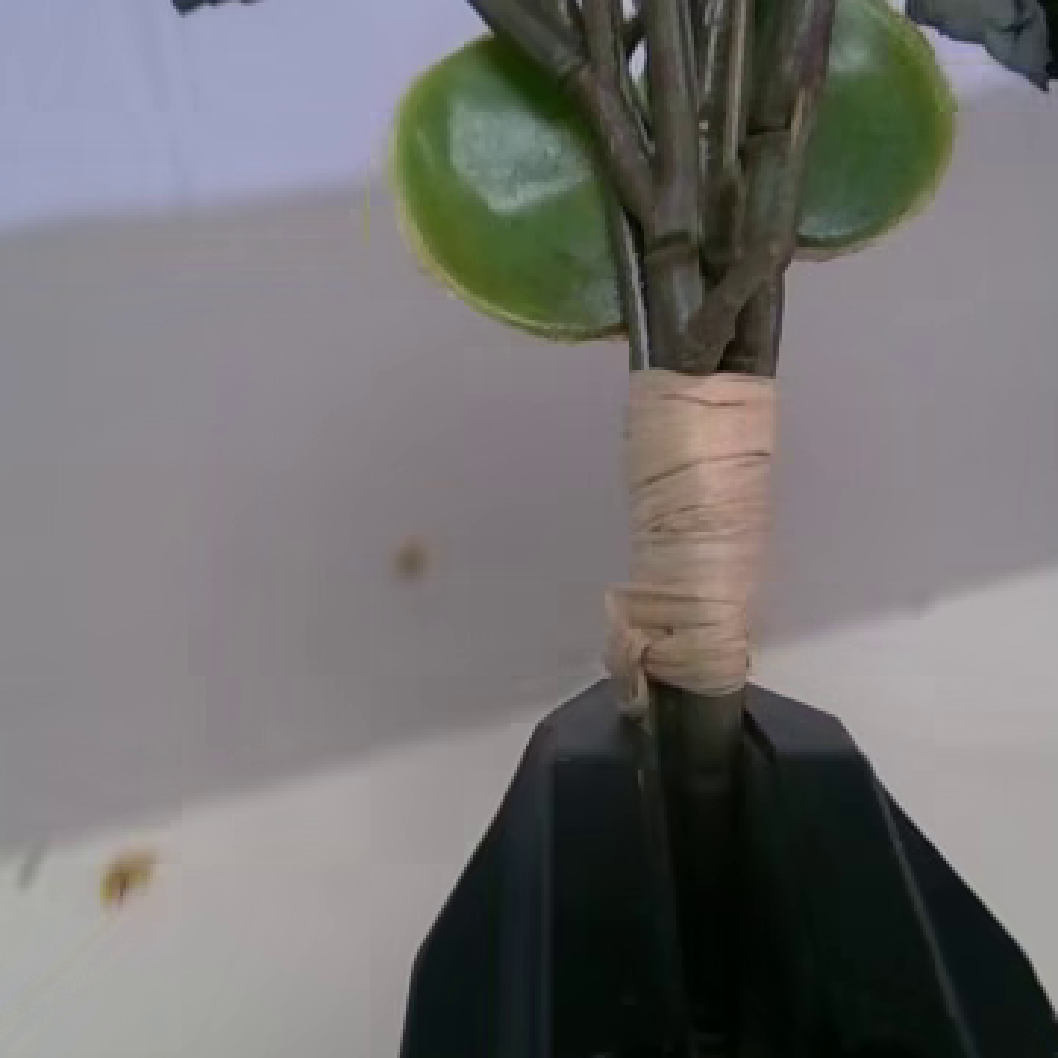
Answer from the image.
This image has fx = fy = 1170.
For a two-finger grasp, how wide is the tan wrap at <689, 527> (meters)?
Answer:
0.010 m.
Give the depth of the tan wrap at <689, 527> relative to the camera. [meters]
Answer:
0.085 m.
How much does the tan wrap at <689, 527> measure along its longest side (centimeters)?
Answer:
2.3 cm.
